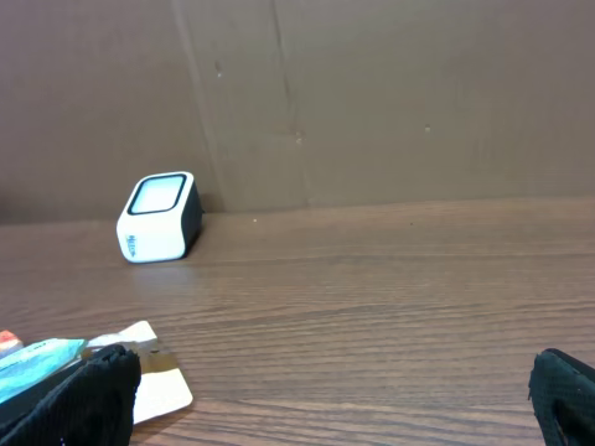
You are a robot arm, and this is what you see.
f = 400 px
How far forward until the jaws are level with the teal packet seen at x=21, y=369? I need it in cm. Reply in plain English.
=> Along where the gripper points, the separation between its tips and the teal packet seen at x=21, y=369 is 16.2 centimetres.
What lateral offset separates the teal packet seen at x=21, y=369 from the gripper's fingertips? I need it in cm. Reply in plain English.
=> The left/right displacement of the teal packet seen at x=21, y=369 relative to the tool tip is 25.3 centimetres to the left.
